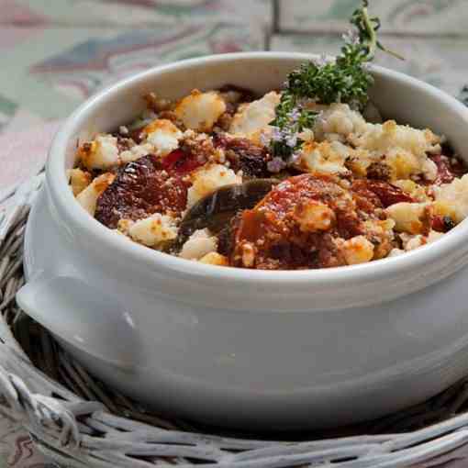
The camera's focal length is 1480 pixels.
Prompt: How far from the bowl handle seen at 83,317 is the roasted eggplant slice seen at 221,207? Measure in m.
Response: About 0.057 metres

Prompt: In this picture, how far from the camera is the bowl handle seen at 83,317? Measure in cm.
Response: About 44.8 centimetres

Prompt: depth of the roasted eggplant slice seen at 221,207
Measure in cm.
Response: About 46.9 centimetres

